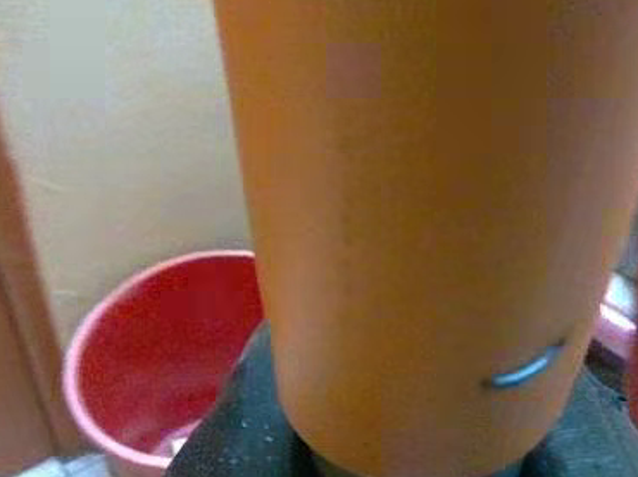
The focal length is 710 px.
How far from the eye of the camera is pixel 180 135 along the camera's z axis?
2.405 feet

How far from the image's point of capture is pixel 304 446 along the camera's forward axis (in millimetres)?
65

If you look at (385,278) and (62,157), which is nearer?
(385,278)

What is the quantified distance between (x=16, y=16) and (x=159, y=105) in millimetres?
162

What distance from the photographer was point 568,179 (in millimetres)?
51

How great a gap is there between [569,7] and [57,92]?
0.636 meters

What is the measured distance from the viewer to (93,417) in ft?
2.362

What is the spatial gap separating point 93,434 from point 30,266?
0.599 ft

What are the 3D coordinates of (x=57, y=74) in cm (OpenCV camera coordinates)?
(-22.1, -13.8, 61.2)

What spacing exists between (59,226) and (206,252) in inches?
7.88

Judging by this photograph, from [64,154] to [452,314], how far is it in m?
0.657

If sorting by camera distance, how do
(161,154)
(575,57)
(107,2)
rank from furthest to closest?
1. (161,154)
2. (107,2)
3. (575,57)

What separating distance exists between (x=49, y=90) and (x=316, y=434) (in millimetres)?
617

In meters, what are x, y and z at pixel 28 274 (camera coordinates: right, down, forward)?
(-0.289, 0.037, 0.704)

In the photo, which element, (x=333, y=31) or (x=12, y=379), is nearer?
(x=333, y=31)

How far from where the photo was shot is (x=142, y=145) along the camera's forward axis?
2.329 ft

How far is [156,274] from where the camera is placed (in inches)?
31.05

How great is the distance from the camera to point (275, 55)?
0.050 meters

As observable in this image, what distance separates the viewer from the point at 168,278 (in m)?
0.799

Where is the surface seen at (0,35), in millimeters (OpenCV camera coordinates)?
(-247, -158, 564)

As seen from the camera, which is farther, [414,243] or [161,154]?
[161,154]

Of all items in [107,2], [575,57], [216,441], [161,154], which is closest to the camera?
[575,57]

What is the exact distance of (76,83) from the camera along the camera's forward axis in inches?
24.68
